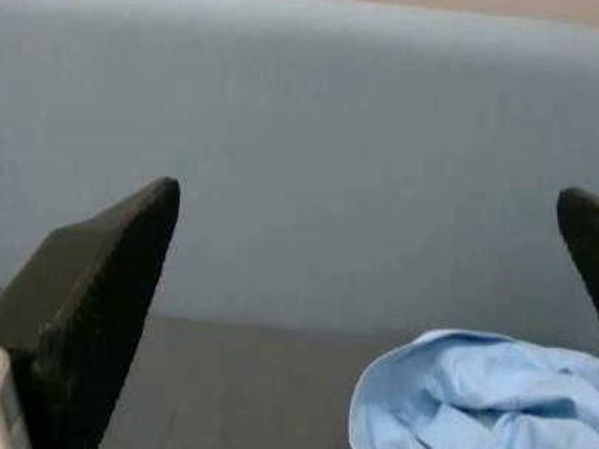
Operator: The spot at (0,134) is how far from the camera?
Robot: 28.2 in.
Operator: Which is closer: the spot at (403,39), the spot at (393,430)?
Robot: The spot at (393,430).
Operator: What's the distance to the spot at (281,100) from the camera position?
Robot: 27.5 in.
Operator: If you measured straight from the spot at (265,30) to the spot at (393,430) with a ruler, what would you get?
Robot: 17.2 in.
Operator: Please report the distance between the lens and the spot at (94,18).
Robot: 26.9 in.
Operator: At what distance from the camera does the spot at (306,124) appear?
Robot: 27.7 in.
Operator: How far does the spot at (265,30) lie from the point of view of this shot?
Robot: 26.9 in.
